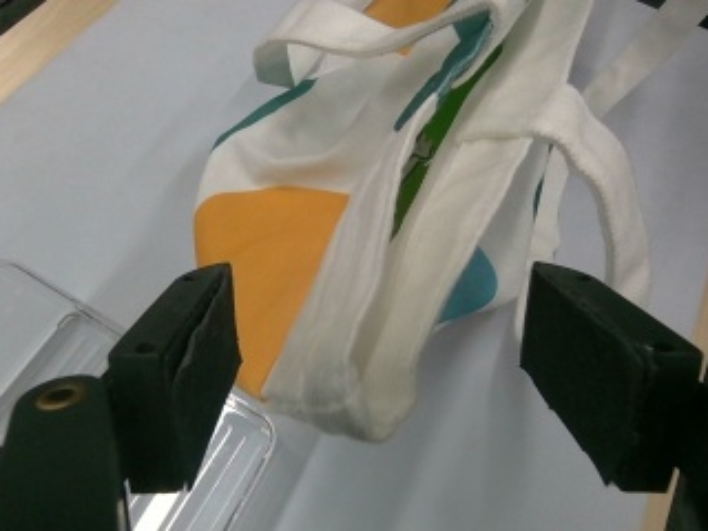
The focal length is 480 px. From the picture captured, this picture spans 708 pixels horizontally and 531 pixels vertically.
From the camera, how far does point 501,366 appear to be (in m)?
0.303

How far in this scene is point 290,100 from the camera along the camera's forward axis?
11.38 inches

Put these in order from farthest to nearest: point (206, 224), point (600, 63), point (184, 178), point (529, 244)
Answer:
point (600, 63), point (184, 178), point (529, 244), point (206, 224)

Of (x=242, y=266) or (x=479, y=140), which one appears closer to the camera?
(x=479, y=140)

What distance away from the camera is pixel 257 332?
0.657 feet

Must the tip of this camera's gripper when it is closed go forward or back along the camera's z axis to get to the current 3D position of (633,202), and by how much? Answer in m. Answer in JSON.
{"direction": "forward", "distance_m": 0.026}

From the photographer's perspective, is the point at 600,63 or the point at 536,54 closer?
the point at 536,54

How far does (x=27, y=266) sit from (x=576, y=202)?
14.73 inches

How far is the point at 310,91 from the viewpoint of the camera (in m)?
0.294

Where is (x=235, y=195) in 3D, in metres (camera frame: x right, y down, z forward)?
(-0.064, -0.037, 0.256)

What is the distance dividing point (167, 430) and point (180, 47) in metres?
0.376

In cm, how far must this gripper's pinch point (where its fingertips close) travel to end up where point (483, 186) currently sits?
4.4

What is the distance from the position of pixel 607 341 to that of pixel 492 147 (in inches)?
3.15

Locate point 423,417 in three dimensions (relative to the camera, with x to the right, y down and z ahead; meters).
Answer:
(0.041, 0.090, 0.286)

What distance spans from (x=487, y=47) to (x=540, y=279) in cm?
7.9

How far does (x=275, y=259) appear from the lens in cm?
22.2

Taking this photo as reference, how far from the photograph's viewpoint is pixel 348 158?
23.2 centimetres

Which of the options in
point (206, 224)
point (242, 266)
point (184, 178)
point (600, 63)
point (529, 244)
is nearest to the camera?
point (242, 266)

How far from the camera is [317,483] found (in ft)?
0.871

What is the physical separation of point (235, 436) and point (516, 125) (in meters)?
0.220

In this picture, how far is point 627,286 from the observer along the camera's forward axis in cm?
15.0

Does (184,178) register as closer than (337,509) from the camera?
No

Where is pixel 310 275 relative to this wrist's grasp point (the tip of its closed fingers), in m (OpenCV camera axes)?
(-0.024, -0.003, 0.097)

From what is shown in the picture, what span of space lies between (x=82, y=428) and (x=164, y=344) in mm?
16

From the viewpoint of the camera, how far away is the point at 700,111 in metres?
0.404

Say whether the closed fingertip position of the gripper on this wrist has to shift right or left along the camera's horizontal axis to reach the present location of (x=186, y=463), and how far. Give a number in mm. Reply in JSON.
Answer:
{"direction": "left", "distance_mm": 31}

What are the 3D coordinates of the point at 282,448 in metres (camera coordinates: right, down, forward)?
(-0.041, 0.103, 0.270)
